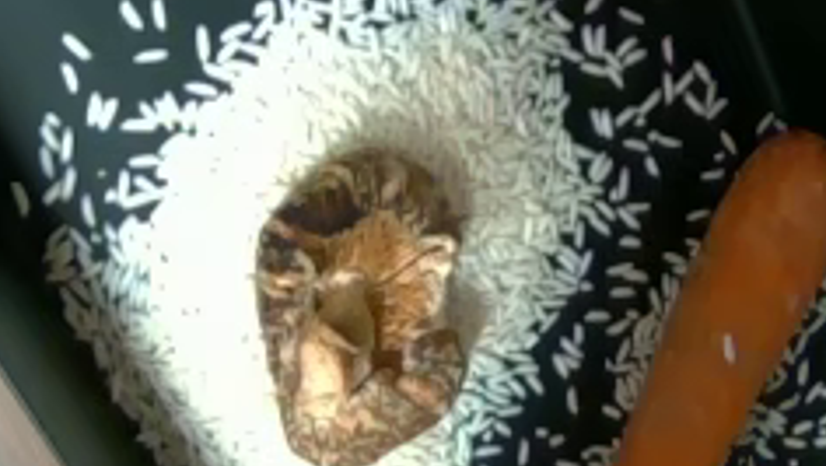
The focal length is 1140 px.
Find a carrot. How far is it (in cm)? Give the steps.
Location: (761, 261)
Edge pixels: (649, 379), (740, 424)
Span in pixels = √((740 - 649)² + (424 - 379)²) = 102 px
Actual span ≈ 2.3 cm
Depth = focal length × actual span / span in pixels = 1140 × 2.3 / 102 = 25.7 cm
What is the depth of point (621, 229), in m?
0.27
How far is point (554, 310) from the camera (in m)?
0.27
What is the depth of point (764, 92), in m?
0.27
